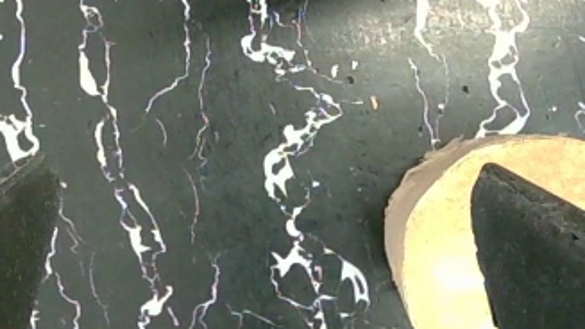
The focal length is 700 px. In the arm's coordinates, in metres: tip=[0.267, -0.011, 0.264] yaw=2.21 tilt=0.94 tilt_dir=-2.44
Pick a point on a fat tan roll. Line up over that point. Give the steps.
Fat tan roll: at (430, 242)
Going straight down, the gripper lands at: (303, 146)
Error right in the picture ≈ 0.057 m
Error up in the picture ≈ -0.036 m
Picture right, in the arm's axes = (cos(yaw), sin(yaw)) = (cos(2.21), sin(2.21)) = (-0.597, 0.803)
Picture up, in the arm's axes = (-sin(yaw), cos(yaw)) = (-0.803, -0.597)
Move = error right * picture right + error up * picture up = 0.057 * (-0.597, 0.803) + (-0.036) * (-0.803, -0.597) = (-0.005, 0.067) m
Goal = tip + move = (0.267, -0.011) + (-0.005, 0.067) = (0.262, 0.056) m
Distance to move = sqrt((-0.005)^2 + 0.067^2) = 0.067 m
Lined up already (within 0.02 m)? 0.067 >= 0.02, so no
